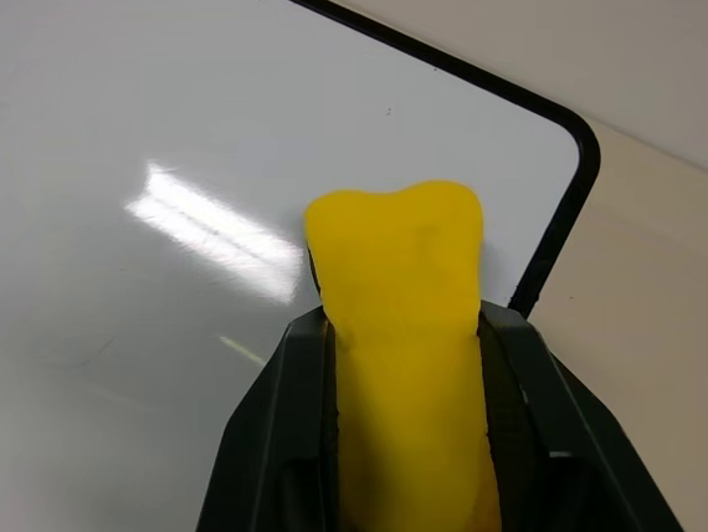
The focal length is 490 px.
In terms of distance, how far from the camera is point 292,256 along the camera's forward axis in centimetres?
12.4

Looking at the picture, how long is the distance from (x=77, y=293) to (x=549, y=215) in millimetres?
120

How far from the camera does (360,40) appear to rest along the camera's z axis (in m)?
0.136

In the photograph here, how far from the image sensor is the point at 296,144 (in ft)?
0.422

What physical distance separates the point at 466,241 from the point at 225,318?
0.061 m

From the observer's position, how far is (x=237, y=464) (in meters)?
0.062

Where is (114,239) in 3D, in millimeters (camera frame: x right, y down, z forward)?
(-61, -7, 125)

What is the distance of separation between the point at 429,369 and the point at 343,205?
39 millimetres

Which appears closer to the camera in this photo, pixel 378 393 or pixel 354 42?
pixel 378 393

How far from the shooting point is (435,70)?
13.5 cm

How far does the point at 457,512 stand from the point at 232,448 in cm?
4.0

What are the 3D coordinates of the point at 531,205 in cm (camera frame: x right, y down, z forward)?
(4.4, -1.5, 12.3)

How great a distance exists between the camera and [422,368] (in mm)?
86

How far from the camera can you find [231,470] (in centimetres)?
6.1

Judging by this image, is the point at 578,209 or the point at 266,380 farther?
the point at 578,209

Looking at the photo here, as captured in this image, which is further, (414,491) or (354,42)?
(354,42)

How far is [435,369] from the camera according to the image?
0.086 meters

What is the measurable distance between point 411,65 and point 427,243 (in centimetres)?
6.2

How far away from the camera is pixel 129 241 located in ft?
0.410

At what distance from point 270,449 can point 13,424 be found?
87mm

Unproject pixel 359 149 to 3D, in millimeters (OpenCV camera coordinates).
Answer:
(1, -30, 127)
